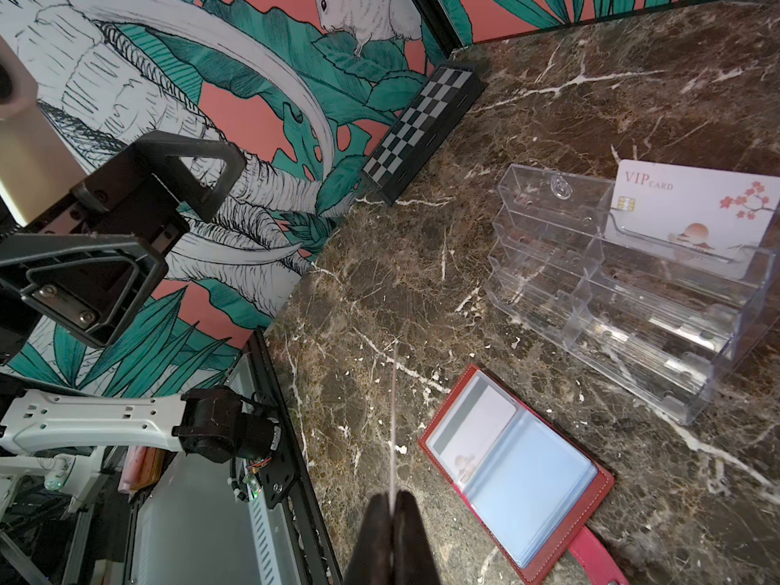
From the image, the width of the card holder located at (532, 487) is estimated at 10.1 cm.
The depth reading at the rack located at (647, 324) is 28.3 cm.
